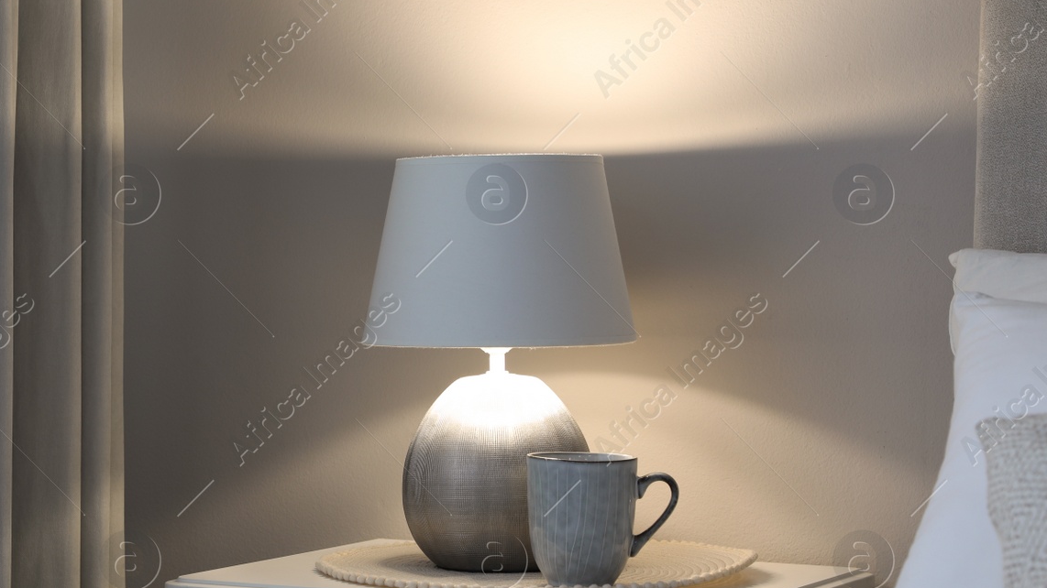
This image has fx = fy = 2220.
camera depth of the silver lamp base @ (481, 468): 181 cm
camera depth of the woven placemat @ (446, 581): 177 cm
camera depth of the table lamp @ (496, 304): 180 cm
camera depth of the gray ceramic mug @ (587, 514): 172 cm
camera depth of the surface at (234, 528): 216 cm
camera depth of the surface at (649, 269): 197 cm
